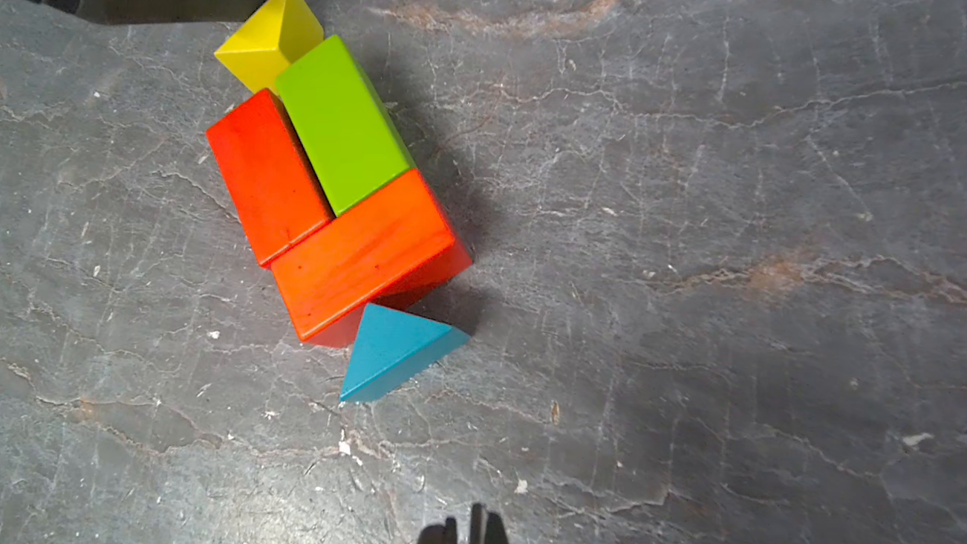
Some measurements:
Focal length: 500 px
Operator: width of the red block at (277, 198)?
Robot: Side to side, the width of the red block at (277, 198) is about 3.1 cm.
